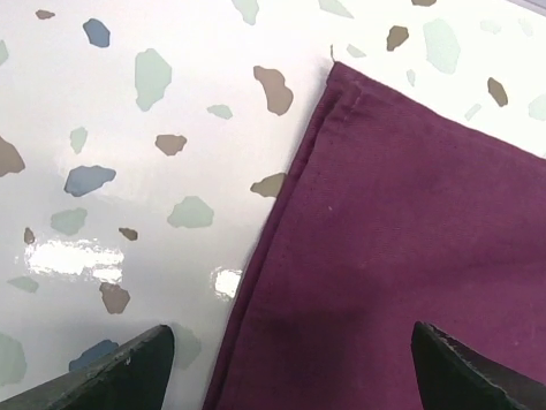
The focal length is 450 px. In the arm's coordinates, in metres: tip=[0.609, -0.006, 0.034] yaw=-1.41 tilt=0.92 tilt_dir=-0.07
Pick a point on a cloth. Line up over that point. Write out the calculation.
Cloth: pixel (410, 217)
Spot straight below the gripper: (282, 324)
Offset right in the picture ≈ 0.051 m
Offset up in the picture ≈ 0.041 m
Picture right, in the arm's axes = (cos(yaw), sin(yaw)) = (cos(-1.41), sin(-1.41)) = (0.160, -0.987)
Picture up, in the arm's axes = (-sin(yaw), cos(yaw)) = (0.987, 0.160)
Move = offset right × picture right + offset up × picture up = 0.051 × (0.160, -0.987) + 0.041 × (0.987, 0.160) = (0.049, -0.044) m
Goal = tip + move = (0.609, -0.006) + (0.049, -0.044) = (0.658, -0.050) m
Distance to move = √(0.049² + (-0.044)²) = 0.066 m
Lined up to begin with (within 0.02 m)? 0.066 ≥ 0.02, so no
